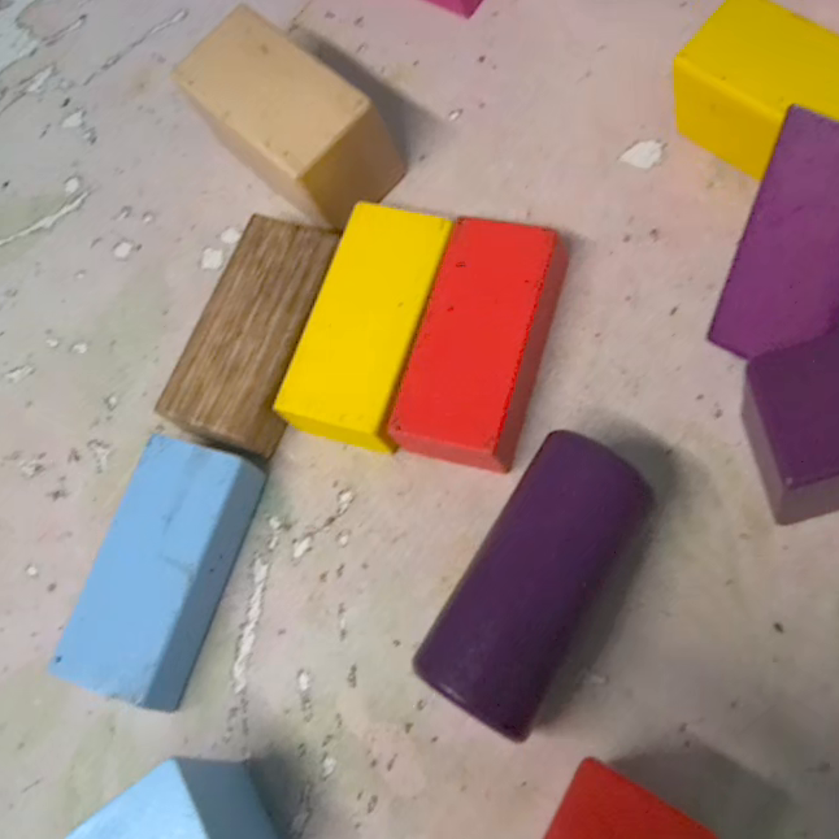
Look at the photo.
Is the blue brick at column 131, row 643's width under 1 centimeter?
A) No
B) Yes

A

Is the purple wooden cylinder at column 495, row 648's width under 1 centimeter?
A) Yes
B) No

B

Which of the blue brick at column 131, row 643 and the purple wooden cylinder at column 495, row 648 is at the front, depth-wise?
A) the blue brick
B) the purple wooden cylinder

B

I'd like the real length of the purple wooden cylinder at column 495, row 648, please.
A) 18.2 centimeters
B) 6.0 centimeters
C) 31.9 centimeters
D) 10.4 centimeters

B

